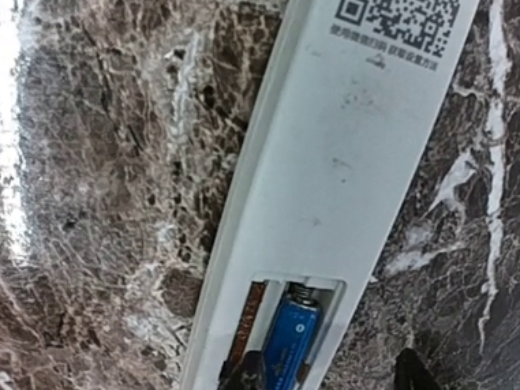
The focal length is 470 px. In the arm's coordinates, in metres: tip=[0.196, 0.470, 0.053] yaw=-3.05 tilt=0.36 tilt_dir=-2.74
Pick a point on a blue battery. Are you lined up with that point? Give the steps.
Blue battery: at (296, 317)
Spot straight below the gripper: (309, 327)
Offset right in the picture ≈ -0.003 m
Offset up in the picture ≈ 0.004 m
Picture right, in the arm's axes = (cos(yaw), sin(yaw)) = (cos(-3.05), sin(-3.05)) = (-0.996, -0.091)
Picture up, in the arm's axes = (-sin(yaw), cos(yaw)) = (0.091, -0.996)
Move = offset right × picture right + offset up × picture up = -0.003 × (-0.996, -0.091) + 0.004 × (0.091, -0.996) = (0.003, -0.004) m
Goal = tip + move = (0.196, 0.470) + (0.003, -0.004) = (0.199, 0.466) m
Distance to move = √(0.003² + (-0.004)²) = 0.005 m
Lined up (within 0.02 m)? 0.005 < 0.02, so yes
